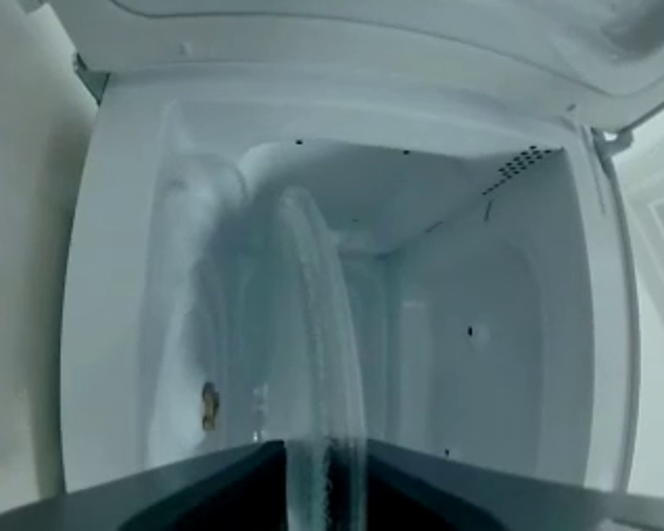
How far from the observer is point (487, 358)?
0.672ft

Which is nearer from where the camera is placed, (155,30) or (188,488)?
(188,488)

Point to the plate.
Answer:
(322, 371)

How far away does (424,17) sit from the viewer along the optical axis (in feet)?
0.276

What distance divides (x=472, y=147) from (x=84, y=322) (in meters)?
0.171

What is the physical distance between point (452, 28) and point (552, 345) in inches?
5.44

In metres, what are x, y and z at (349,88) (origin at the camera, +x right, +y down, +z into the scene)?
(0.007, -0.067, 0.113)

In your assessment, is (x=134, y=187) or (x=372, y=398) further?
(x=372, y=398)

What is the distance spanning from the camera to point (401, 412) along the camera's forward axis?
317 mm

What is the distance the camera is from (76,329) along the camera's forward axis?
81mm

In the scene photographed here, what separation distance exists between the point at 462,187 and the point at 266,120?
126 mm

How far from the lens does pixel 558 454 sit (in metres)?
0.115

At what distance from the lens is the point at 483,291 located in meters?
0.212

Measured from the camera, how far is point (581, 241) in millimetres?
123

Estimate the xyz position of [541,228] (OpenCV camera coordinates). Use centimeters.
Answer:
(10.5, -2.0, 14.4)

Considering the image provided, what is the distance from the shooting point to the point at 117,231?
3.56 inches

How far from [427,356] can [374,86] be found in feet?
0.826

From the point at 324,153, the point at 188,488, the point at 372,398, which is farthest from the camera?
the point at 372,398
